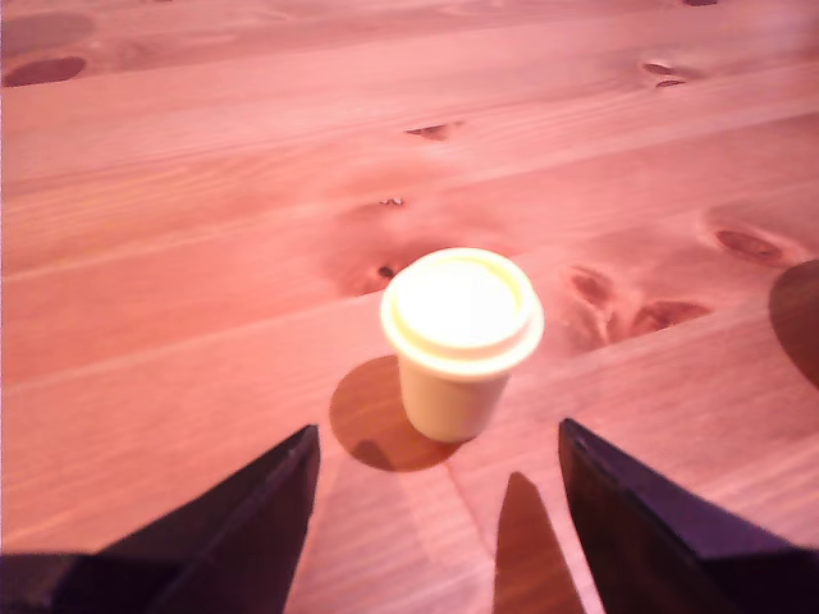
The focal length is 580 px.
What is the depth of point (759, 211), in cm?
22.5
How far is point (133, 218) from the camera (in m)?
0.21
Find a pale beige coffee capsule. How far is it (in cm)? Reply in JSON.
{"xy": [460, 339], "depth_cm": 11.5}
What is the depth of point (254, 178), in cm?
22.7
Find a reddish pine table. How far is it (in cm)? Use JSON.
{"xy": [193, 256], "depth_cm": 19.4}
